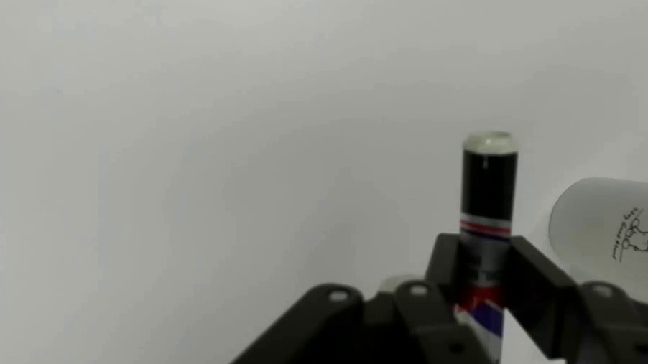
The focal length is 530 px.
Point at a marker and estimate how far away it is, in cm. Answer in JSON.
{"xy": [489, 146], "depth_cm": 15.5}
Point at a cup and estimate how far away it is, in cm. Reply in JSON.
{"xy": [646, 236], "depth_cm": 30.0}
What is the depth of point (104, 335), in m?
0.313
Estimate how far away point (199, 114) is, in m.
0.305
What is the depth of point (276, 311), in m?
0.343
